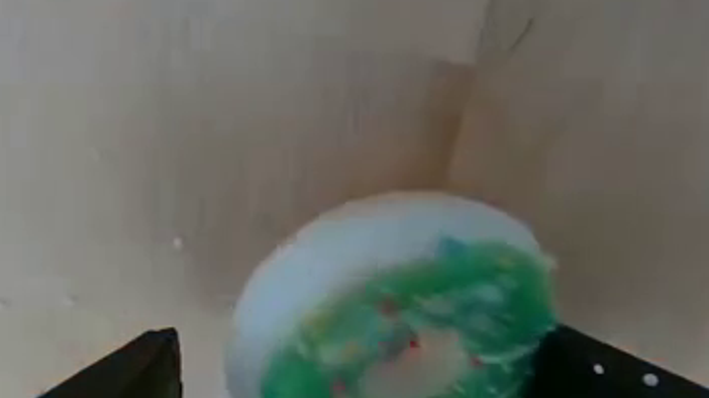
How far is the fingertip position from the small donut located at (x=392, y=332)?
0.8 in
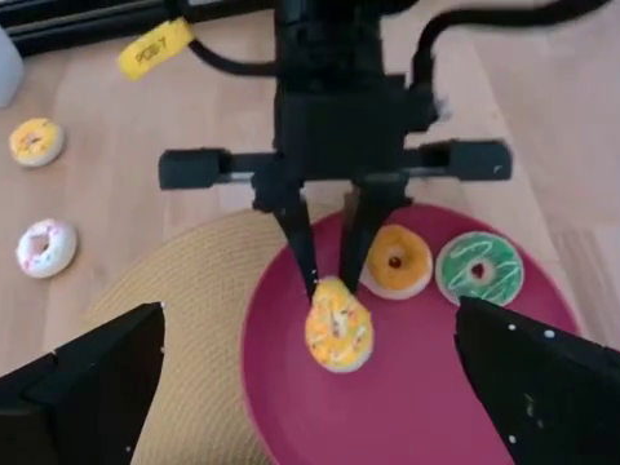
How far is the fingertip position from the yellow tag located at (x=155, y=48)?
6.4 in
